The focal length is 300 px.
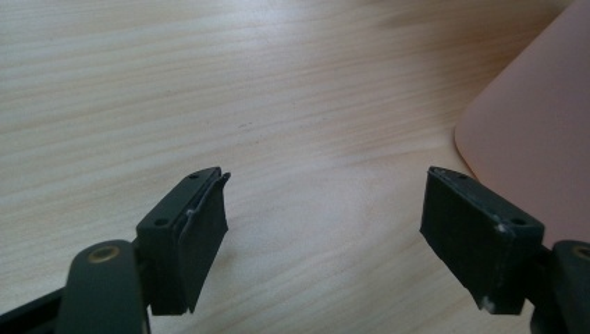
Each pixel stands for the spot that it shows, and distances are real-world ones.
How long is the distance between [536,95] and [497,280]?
0.081 m

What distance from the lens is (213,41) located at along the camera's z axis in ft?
0.546

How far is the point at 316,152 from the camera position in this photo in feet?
0.482

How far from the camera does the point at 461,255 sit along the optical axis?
0.080 metres

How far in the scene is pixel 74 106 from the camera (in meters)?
0.139

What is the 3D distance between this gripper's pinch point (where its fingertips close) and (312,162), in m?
0.032

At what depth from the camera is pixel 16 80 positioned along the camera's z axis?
14.0 cm

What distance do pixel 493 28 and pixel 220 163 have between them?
207mm

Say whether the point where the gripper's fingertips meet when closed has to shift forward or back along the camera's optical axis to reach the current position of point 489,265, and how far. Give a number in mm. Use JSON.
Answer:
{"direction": "back", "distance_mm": 44}

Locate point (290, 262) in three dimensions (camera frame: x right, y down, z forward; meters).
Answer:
(-0.002, 0.039, 0.124)

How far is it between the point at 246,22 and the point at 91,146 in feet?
0.350

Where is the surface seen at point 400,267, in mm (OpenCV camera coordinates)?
(45, 43, 130)

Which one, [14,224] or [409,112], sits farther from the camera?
[409,112]

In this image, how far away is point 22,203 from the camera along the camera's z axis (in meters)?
0.119

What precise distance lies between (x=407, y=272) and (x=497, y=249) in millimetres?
68

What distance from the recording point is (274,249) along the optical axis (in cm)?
12.6

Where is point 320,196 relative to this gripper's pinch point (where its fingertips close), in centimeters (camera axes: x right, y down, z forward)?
(0.2, 0.6, 2.4)

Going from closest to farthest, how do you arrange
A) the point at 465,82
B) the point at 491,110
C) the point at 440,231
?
the point at 440,231, the point at 491,110, the point at 465,82

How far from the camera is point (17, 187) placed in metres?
0.121

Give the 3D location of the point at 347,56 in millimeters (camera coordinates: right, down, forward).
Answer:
(30, -65, 176)

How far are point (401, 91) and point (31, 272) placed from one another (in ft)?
0.613

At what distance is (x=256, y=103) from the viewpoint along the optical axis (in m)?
0.153

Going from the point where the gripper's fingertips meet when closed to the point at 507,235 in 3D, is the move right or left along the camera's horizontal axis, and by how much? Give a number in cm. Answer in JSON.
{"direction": "right", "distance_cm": 3.6}

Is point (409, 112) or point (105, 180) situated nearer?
point (105, 180)

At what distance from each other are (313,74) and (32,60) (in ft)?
0.457

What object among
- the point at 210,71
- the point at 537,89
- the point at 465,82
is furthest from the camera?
the point at 465,82

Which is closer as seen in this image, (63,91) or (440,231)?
(440,231)
